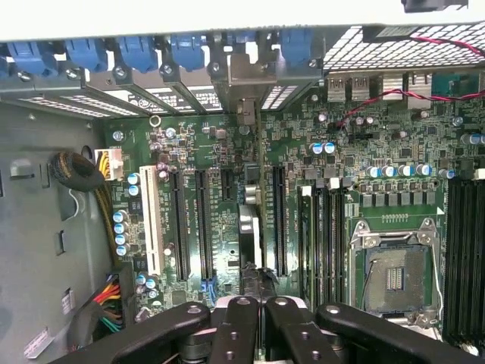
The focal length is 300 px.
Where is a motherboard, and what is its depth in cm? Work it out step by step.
Location: (323, 200)
Opposite edges: (113, 201), (447, 208)
Span in pixels = √((447 − 113)² + (208 − 201)²) = 334 px
True span ≈ 27.4 cm
Depth = focal length × true span ÷ span in pixels = 300 × 27.4 ÷ 334 = 24.6 cm
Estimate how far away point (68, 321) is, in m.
0.189
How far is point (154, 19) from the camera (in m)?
0.083
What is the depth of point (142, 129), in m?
0.235
